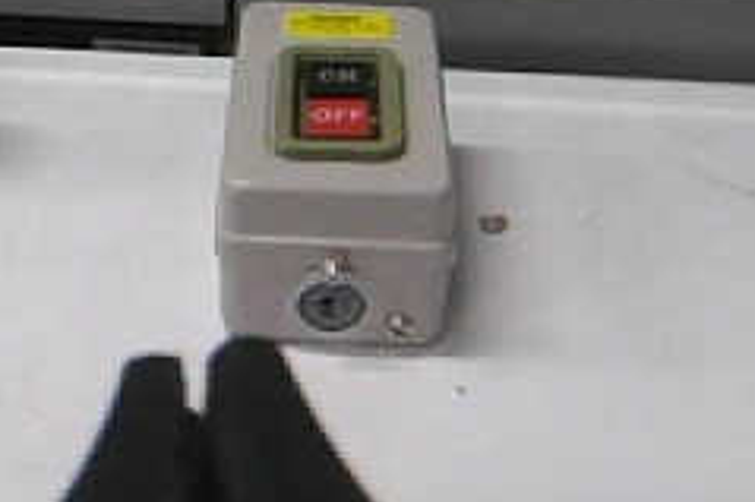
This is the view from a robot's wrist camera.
The breadth of the grey switch box seen at x=336, y=222 is about 0.056 metres.
